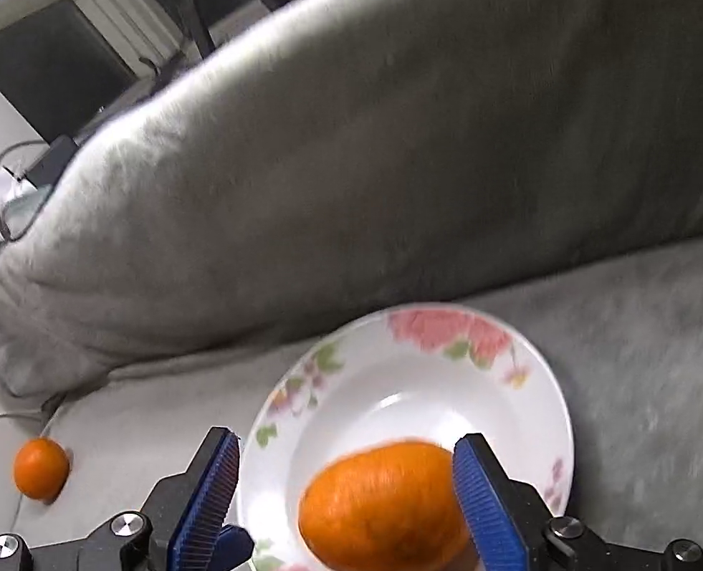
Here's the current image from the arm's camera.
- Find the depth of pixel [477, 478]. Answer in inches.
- 3.7 inches.
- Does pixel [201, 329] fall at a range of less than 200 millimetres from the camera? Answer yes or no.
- No.
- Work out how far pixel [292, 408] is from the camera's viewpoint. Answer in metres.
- 0.257 metres.
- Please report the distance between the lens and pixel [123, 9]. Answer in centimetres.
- 78.4 centimetres.
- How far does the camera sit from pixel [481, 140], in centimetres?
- 20.0 centimetres.
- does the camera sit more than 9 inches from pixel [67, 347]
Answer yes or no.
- Yes.
